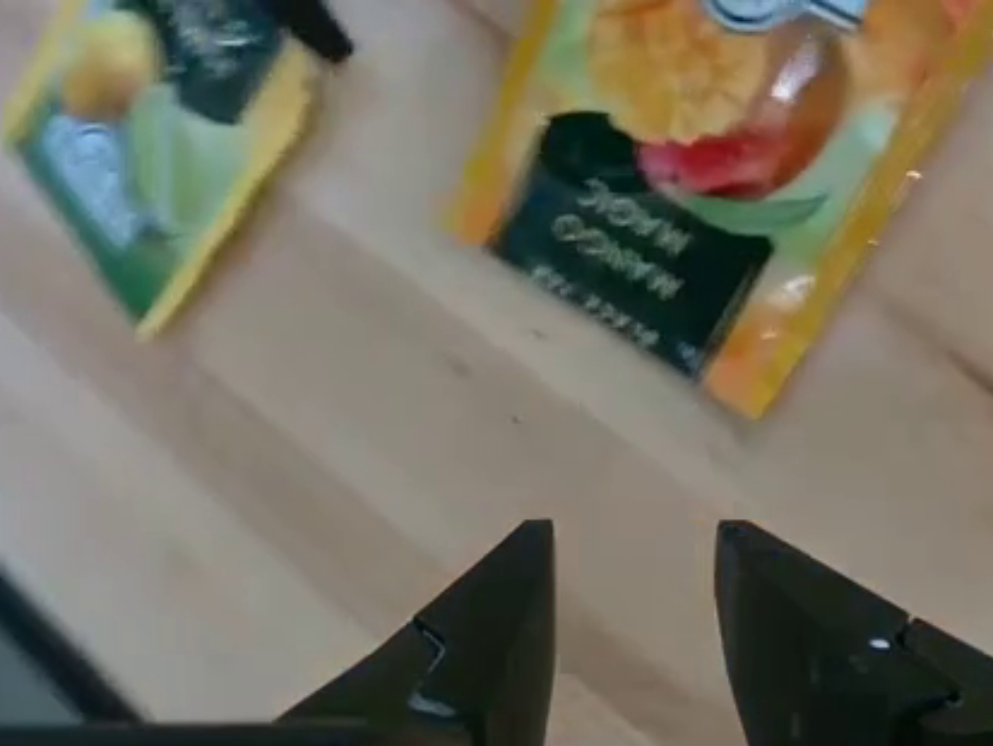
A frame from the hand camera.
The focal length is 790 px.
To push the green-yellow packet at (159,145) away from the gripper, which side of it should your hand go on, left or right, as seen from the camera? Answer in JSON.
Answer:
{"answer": "right"}
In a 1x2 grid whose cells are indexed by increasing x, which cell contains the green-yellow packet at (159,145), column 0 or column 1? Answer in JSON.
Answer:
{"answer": "column 0"}
